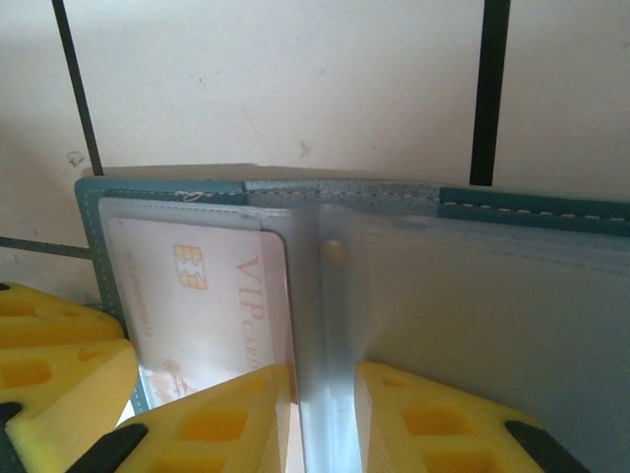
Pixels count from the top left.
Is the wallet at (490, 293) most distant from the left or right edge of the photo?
left
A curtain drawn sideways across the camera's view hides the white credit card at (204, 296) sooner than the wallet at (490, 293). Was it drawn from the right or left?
left
